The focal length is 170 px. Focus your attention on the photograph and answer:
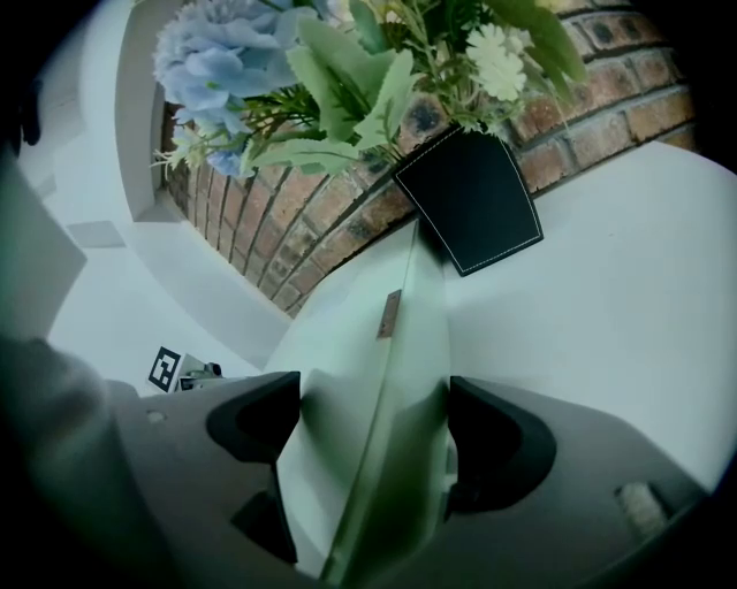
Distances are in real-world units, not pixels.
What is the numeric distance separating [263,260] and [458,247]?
42.1cm

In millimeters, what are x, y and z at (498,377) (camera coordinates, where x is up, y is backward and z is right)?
(-54, -89, 78)

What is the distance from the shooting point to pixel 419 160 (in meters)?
0.105

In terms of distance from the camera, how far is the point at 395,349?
79mm

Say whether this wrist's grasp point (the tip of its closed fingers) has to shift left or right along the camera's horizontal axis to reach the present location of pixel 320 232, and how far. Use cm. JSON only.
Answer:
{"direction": "left", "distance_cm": 8.1}

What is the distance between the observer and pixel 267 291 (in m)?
0.476

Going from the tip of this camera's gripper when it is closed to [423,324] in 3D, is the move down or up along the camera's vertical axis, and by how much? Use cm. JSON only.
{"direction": "up", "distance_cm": 3.3}

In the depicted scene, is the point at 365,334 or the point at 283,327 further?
the point at 283,327

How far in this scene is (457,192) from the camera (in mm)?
113

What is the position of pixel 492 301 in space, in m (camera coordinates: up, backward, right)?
(-0.008, -0.124, 0.096)

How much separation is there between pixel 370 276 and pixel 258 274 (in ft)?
1.416

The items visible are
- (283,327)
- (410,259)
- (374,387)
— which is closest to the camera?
(374,387)

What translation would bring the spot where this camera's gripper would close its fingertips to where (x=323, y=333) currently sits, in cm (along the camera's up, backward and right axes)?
(2.3, -1.7, -2.9)

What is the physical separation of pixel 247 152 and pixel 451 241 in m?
0.161

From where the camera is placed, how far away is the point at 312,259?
33.0 centimetres

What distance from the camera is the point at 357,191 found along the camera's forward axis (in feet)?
0.715

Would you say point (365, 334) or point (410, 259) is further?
point (410, 259)

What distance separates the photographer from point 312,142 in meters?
0.080

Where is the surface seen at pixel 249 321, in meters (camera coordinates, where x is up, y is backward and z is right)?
(-0.089, -0.456, -0.368)

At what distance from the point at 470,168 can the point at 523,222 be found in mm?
63

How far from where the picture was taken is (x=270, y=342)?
0.479 meters

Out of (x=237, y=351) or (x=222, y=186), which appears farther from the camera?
(x=237, y=351)

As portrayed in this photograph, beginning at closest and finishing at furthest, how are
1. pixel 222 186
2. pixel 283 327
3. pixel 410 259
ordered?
1. pixel 410 259
2. pixel 222 186
3. pixel 283 327

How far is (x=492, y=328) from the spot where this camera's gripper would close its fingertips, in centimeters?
9.8

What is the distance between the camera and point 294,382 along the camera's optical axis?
75 millimetres

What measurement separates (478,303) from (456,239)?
0.188 ft

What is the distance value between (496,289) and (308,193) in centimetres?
27.5
